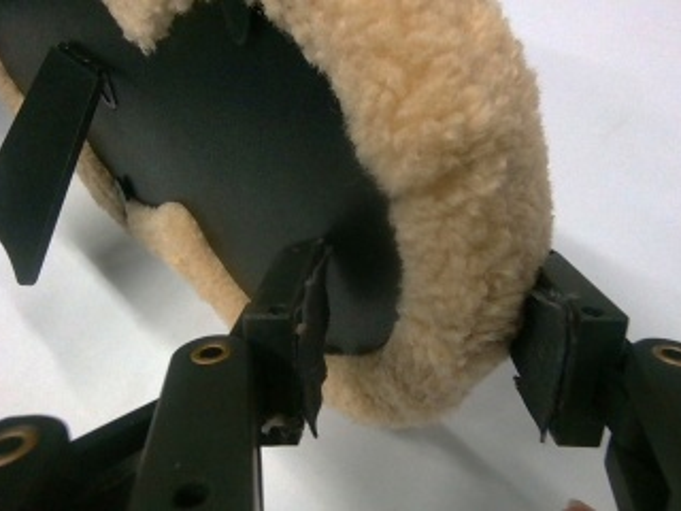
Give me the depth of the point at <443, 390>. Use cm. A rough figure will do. 9 centimetres
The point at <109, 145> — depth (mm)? 197 millimetres
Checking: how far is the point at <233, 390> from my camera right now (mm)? 62 millimetres
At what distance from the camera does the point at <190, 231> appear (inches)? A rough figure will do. 7 inches
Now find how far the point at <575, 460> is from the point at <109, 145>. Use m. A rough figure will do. 0.21 metres
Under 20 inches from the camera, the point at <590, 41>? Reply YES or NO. YES
